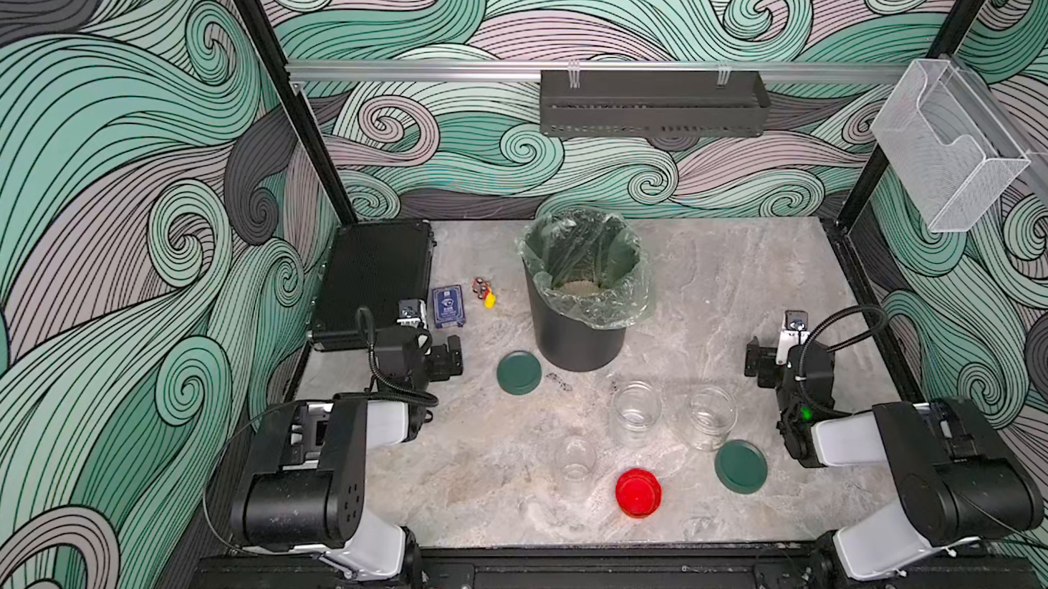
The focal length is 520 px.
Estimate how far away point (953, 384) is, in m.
0.933
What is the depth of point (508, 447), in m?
0.891
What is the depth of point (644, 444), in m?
0.890
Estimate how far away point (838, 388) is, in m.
0.969
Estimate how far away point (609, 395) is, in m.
0.941
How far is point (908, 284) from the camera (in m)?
1.057
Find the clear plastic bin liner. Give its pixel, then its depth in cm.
(589, 267), 100.9 cm
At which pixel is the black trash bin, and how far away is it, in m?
(566, 341), 0.960 m
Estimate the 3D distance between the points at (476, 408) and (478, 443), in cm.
6.3
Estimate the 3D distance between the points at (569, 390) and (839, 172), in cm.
78.2
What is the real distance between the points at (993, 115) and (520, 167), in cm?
85.1
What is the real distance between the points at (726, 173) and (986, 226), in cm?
48.9
